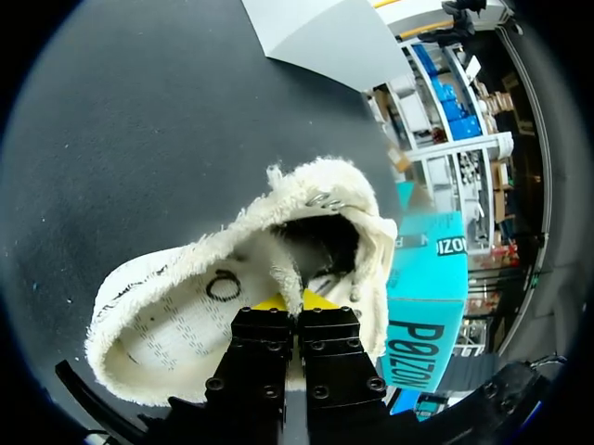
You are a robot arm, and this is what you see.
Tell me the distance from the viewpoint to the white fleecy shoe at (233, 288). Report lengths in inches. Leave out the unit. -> 4.9
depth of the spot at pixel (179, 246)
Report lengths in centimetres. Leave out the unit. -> 10.9
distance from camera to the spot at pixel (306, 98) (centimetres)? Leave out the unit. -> 22.1
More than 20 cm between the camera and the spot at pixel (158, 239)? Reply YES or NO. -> NO
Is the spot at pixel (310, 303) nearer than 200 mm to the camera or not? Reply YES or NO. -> YES
